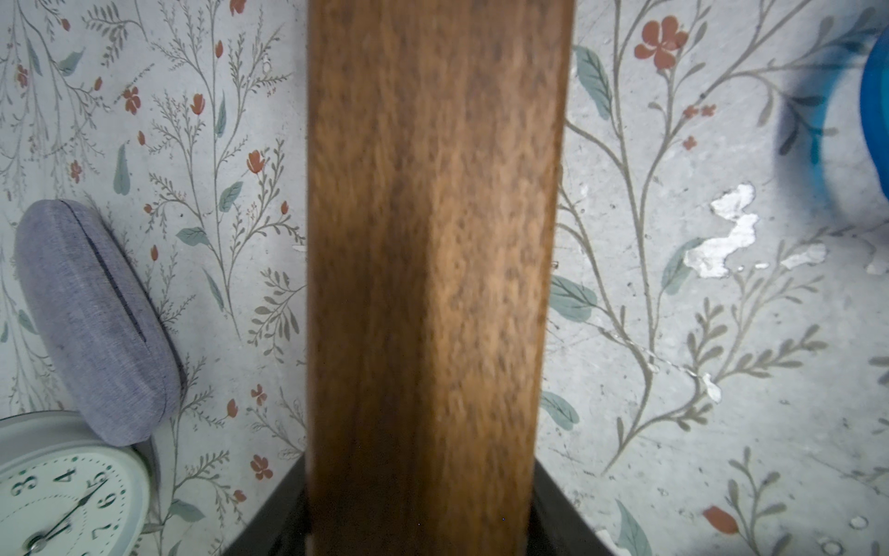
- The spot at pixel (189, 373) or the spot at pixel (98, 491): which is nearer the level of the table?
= spot at pixel (189, 373)
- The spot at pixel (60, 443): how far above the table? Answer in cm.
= 4.6
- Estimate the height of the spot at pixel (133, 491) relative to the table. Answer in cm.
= 2.2
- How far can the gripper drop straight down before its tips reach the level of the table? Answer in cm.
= 4.9
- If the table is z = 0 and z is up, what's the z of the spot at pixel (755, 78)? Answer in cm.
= 0.0
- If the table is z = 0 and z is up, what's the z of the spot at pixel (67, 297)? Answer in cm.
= 3.6
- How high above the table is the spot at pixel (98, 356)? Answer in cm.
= 3.5
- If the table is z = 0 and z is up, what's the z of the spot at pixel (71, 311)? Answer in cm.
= 3.6
